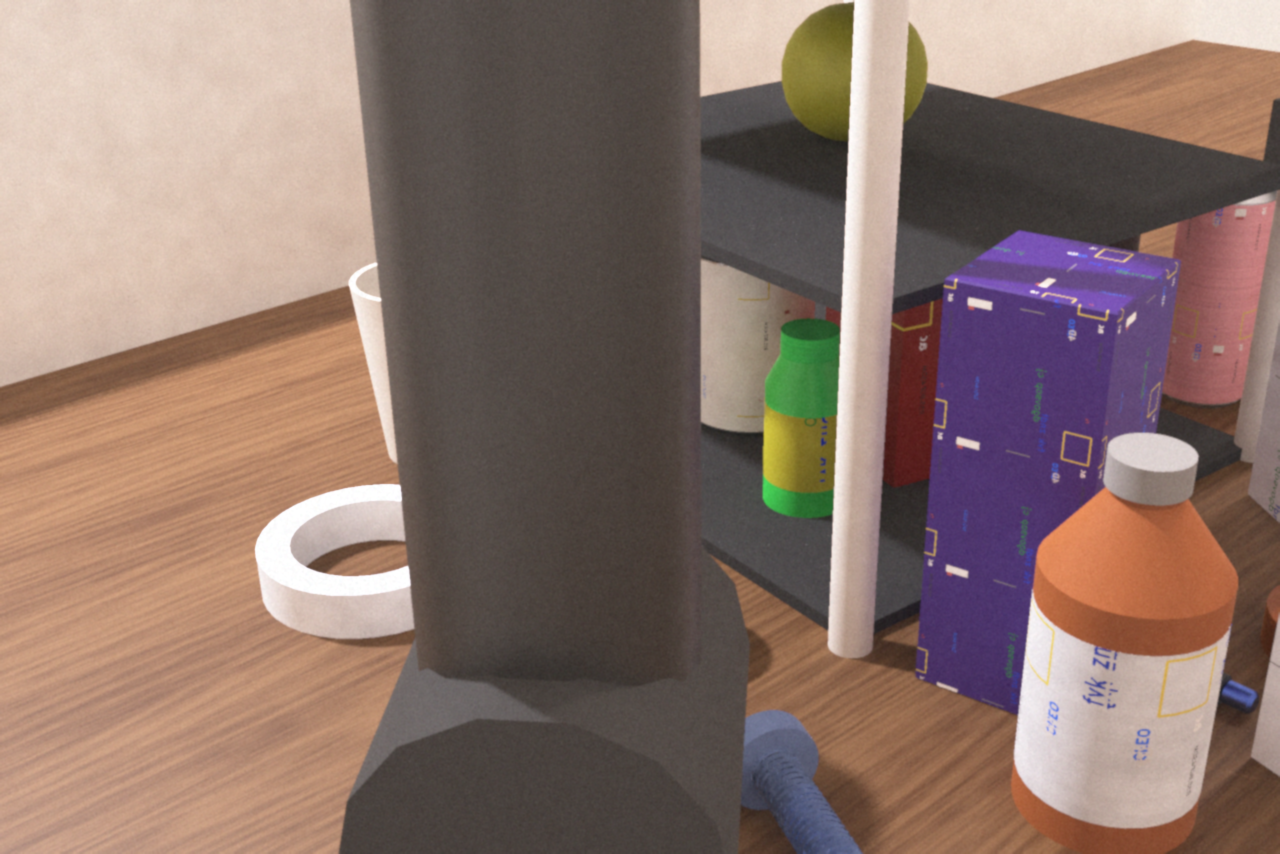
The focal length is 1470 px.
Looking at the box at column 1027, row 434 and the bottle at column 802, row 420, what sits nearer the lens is the box.
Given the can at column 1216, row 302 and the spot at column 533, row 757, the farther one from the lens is the can at column 1216, row 302.
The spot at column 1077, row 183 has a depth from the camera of 753 mm.
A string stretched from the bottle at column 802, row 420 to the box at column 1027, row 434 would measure 185 mm.
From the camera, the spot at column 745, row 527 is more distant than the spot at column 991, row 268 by 183 mm.
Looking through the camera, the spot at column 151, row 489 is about 829 mm away.
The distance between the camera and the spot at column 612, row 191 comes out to 305 mm.
